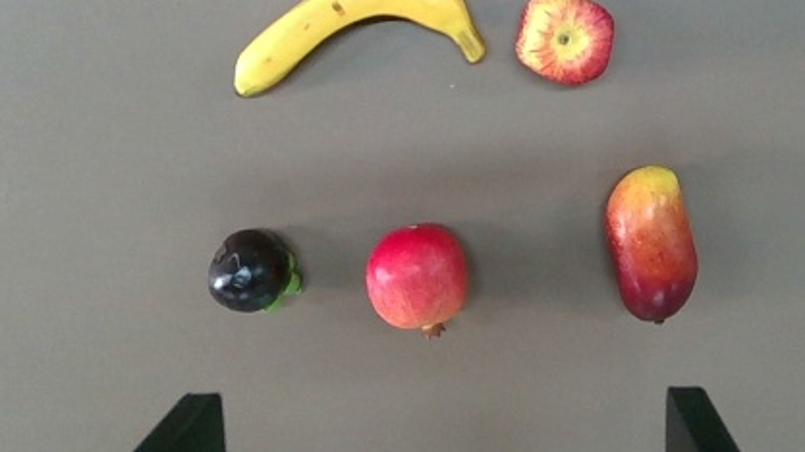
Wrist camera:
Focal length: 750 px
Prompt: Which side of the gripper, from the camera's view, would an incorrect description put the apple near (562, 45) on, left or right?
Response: Left.

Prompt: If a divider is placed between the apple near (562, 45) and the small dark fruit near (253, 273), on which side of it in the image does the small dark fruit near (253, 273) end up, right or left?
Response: Left.

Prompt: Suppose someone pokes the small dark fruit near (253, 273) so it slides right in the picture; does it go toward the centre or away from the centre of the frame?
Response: Toward the centre.

